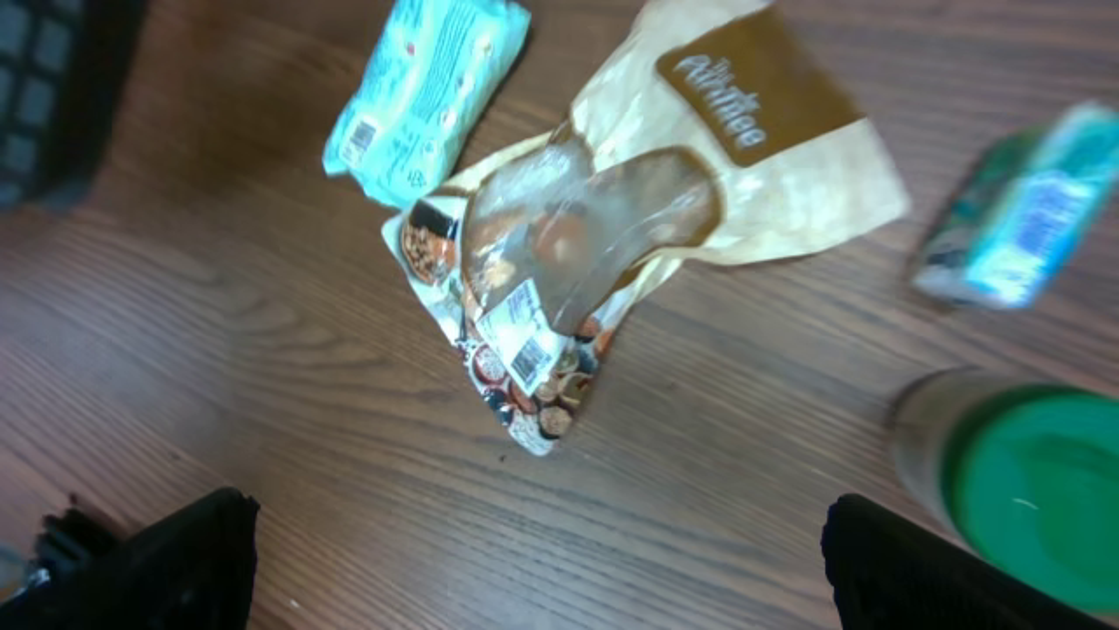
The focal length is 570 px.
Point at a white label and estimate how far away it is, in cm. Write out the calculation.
Location: (518, 335)
Edges: (502, 301), (551, 370)
Size in pixels = sqrt((551 - 502)**2 + (370 - 301)**2) = 85 px
Real size ~ 4.2 cm
Depth = focal length * real size / size in pixels = 570 * 4.2 / 85 = 28.2 cm
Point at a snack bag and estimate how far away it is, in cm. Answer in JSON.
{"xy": [712, 163], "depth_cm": 23.0}
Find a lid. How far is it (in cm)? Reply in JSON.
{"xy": [1032, 464], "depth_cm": 17.3}
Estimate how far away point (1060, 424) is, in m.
0.172
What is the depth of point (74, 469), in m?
0.408
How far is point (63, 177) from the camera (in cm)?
39.4
